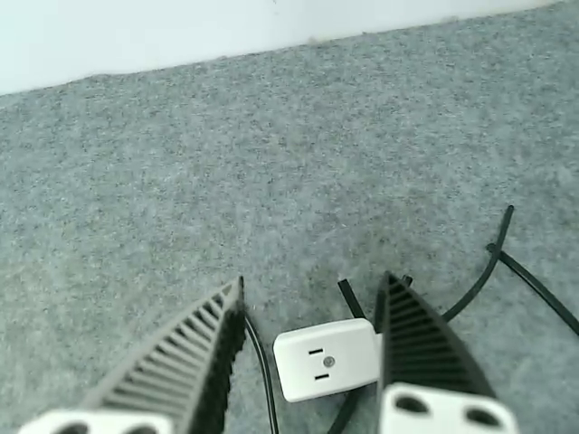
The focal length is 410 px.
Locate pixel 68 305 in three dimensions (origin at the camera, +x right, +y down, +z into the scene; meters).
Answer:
(-0.128, 0.051, 0.240)

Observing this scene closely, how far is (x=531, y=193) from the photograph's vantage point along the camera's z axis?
0.860 ft

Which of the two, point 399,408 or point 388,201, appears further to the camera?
point 388,201

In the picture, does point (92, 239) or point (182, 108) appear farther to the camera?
point (182, 108)

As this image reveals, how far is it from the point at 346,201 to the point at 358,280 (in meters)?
0.056

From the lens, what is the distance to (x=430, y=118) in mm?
300

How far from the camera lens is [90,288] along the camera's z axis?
0.802 ft

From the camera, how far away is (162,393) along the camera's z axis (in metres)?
0.081

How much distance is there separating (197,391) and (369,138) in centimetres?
24.3

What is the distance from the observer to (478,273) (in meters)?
0.236

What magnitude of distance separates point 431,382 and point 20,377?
0.228 metres

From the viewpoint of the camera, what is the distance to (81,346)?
227mm

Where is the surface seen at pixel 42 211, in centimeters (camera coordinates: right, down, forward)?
(-16.4, -0.4, 27.5)

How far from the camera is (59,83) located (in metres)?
0.342

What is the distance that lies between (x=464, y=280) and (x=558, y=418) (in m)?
0.078

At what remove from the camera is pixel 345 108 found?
1.015 feet

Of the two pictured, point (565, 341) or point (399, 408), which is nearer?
point (399, 408)

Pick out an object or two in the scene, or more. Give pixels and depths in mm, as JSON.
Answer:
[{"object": "white outlet socket", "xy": [326, 359], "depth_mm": 194}]
